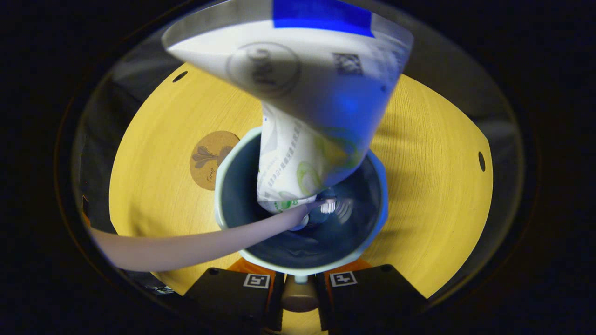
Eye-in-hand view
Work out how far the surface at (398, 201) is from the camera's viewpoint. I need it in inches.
5.8
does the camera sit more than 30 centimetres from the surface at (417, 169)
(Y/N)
N
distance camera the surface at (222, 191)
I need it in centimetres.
6.4
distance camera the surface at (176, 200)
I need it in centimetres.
15.6
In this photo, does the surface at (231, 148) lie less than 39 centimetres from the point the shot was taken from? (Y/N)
Y
